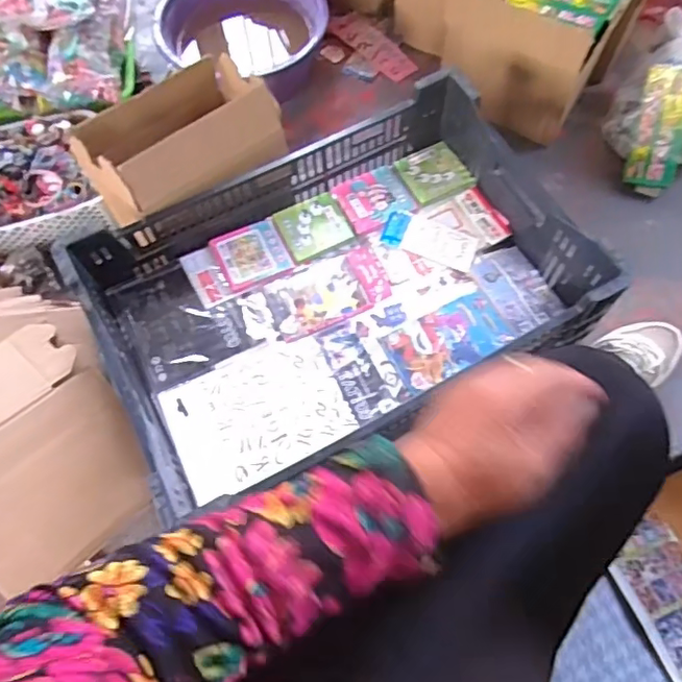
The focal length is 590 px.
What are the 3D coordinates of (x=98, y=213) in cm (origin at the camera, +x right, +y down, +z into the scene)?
(-36.5, -19.3, 88.5)

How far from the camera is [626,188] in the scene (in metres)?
0.988

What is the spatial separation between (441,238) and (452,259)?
38 mm

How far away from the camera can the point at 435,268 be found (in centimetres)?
85.2

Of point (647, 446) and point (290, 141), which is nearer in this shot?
point (647, 446)

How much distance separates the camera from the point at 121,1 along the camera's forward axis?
1.030 m

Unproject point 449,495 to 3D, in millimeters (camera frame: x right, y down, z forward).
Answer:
(59, 84, 317)

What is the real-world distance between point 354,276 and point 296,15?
0.579m

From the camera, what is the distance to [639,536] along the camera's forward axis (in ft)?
2.427

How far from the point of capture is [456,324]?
80.9 cm

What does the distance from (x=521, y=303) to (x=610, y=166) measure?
36.1 cm

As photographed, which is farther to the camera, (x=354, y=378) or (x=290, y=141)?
(x=290, y=141)

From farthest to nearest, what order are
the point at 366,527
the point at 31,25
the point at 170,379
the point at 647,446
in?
the point at 31,25 > the point at 170,379 > the point at 647,446 > the point at 366,527

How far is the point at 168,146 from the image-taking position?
2.441ft

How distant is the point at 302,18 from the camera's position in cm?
107.8

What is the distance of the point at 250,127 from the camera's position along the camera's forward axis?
0.793 meters

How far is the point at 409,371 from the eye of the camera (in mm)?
780

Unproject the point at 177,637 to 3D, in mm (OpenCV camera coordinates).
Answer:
(-78, 142, 282)

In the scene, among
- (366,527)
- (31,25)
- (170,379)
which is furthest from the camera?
(31,25)

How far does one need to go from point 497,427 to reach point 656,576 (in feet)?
1.810

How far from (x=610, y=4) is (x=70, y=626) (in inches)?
40.33

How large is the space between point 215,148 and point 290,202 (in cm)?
14.3
